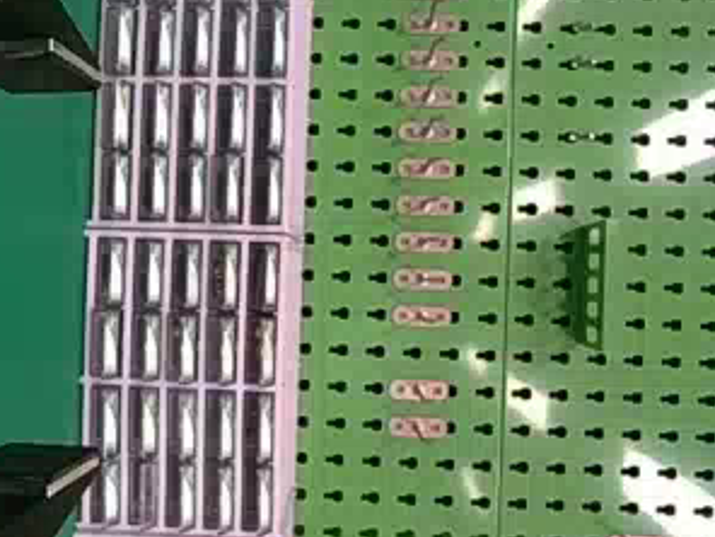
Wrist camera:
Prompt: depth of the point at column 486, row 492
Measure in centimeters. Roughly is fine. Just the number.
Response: 69

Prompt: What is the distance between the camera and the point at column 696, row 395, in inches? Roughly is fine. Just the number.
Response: 27

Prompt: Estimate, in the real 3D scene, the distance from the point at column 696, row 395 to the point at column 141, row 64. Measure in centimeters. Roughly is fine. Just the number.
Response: 80

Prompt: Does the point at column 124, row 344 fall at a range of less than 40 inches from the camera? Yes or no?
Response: yes

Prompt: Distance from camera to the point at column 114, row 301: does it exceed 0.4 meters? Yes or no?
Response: yes

